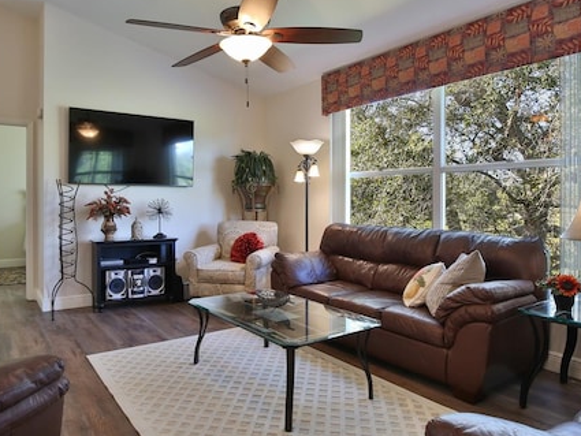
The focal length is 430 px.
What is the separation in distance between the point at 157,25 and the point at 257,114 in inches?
142

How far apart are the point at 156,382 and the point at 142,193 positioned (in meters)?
2.85

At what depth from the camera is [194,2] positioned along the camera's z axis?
3.91 meters

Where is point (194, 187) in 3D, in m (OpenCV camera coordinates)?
(-1.25, -0.39, 5.54)

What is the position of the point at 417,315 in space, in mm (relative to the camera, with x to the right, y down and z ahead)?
(837, 642, 2941)

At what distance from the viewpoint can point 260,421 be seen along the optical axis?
7.71 feet

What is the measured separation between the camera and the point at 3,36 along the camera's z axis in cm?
470

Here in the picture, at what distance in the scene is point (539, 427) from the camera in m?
2.42

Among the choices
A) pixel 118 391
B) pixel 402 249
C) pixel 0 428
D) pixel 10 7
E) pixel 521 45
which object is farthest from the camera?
pixel 10 7

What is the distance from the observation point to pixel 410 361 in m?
2.92

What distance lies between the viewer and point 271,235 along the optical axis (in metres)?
5.32

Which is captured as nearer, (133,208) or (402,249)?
(402,249)

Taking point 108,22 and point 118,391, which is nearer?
point 118,391

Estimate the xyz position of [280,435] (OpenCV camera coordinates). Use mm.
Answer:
(-54, 1102, 2227)

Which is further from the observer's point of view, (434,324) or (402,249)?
(402,249)

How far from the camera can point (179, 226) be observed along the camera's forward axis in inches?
214

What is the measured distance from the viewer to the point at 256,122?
6.05m

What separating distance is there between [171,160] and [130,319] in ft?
6.55

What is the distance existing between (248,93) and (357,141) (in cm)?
193

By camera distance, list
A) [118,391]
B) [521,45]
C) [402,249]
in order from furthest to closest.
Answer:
[402,249] > [521,45] > [118,391]

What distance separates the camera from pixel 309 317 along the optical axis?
2.84m

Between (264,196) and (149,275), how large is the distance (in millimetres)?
1780

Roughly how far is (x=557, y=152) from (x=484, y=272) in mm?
1072
